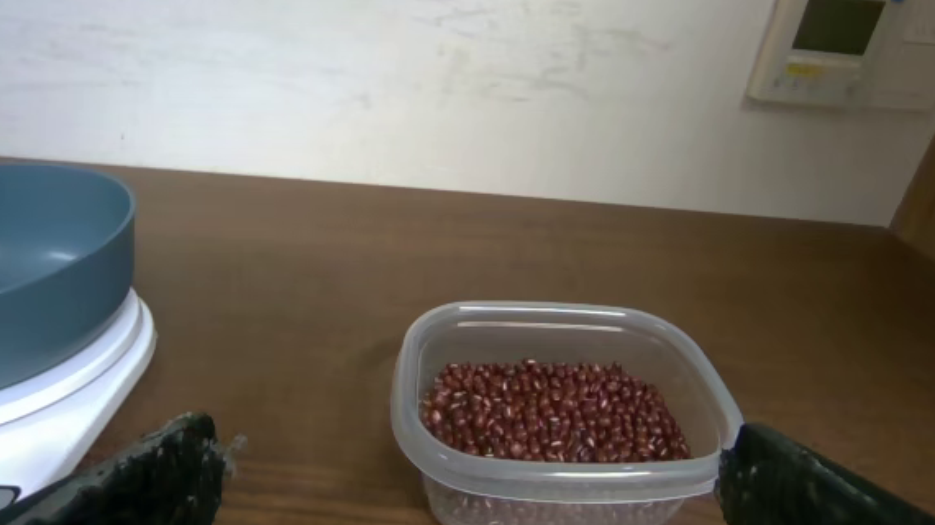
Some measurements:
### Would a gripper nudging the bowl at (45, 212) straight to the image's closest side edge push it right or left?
left

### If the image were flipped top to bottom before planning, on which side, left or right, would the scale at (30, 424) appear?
left

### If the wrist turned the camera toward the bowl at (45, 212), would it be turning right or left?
left

